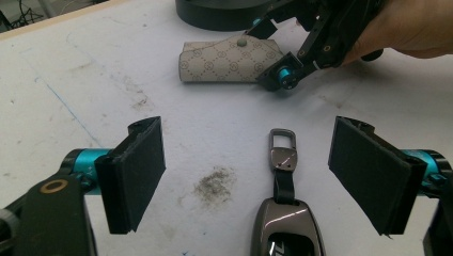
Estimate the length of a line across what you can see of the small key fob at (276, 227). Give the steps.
Actual size ≈ 3.6 cm
Edges: (254, 227), (316, 227)
Size in the image = 316 - 254 = 62 px
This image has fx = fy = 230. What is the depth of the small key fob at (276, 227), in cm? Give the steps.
Distance = focal length × actual size / size in the image = 230 × 3.6 / 62 = 13.4 cm
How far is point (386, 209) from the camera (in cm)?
7.4
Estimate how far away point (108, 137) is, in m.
0.196
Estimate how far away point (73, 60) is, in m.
0.268
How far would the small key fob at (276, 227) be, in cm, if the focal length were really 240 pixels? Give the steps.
Distance = focal length × actual size / size in the image = 240 × 3.6 / 62 = 13.9 cm
